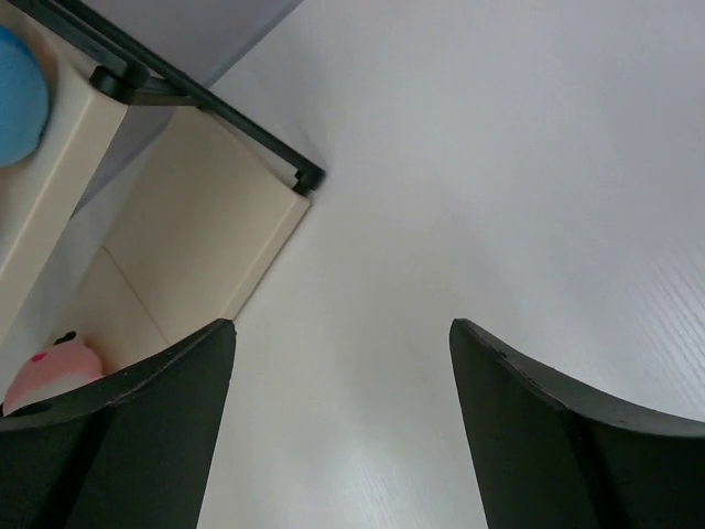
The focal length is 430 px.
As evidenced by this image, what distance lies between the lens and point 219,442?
465mm

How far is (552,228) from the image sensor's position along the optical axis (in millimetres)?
330

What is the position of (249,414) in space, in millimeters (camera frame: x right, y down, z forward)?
(-108, 153, 450)

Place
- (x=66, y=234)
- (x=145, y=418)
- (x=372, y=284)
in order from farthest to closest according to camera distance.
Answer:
(x=66, y=234)
(x=372, y=284)
(x=145, y=418)

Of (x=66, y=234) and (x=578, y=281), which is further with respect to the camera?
(x=66, y=234)

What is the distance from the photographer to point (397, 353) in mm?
378

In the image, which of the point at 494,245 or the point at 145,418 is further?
the point at 494,245

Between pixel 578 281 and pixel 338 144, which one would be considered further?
pixel 338 144

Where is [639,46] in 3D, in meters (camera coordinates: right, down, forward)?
(0.214, -0.165, 0.317)

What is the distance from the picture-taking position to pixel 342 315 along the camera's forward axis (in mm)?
411

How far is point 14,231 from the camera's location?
26.9cm

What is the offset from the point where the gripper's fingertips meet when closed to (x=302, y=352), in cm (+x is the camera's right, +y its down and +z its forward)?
(-4.6, 6.3, 27.9)

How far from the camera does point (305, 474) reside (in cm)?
40.7

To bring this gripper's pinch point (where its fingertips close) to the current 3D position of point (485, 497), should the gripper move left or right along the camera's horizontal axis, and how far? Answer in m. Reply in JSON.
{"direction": "right", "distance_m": 0.039}

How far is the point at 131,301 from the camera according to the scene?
53.1cm

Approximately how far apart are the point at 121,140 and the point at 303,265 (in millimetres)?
375

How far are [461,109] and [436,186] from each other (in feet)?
0.235

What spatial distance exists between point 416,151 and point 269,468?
34.0 centimetres

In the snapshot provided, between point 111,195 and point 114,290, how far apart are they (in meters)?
0.164

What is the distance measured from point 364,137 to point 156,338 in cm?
32.7

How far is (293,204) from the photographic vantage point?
0.425 m

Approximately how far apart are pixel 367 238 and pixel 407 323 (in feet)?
0.291

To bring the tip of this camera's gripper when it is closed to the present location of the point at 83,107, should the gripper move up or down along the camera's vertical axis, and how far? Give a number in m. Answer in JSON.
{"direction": "up", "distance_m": 0.114}

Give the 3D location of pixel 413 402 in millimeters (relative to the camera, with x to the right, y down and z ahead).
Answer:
(52, 114, 365)

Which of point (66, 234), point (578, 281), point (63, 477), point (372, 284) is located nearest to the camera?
point (63, 477)

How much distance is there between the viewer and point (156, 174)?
54.2 centimetres

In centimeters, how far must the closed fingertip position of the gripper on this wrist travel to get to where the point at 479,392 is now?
5.2
